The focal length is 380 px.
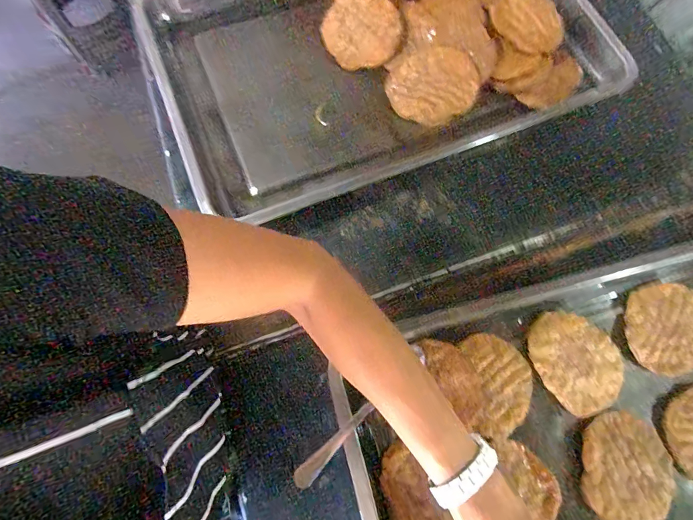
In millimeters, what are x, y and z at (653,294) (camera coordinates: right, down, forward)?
(363, 41, 434)

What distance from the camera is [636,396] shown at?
410mm

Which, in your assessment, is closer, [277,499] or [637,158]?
[277,499]

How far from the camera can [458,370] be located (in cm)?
39.9

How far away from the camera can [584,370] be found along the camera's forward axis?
41.1 centimetres

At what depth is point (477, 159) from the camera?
0.47 meters

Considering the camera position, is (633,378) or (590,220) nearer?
(633,378)

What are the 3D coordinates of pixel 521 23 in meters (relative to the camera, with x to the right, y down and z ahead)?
(0.231, -0.311, 0.497)

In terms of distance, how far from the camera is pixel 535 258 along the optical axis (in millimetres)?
469

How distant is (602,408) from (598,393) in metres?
0.02

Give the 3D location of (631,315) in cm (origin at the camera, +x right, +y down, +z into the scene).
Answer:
(33.3, 6.5, 42.9)

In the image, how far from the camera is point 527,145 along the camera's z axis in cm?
47.4

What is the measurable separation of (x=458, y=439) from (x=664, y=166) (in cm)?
49.8

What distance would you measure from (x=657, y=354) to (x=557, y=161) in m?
0.26

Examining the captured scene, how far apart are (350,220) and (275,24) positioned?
0.35 meters

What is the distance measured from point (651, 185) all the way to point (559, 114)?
16.4cm

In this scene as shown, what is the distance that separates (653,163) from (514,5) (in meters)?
0.28

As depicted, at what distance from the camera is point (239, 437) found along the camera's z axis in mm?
423

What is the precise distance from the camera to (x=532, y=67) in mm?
502

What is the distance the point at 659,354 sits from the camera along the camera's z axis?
413 mm

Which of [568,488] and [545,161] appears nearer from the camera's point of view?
[568,488]
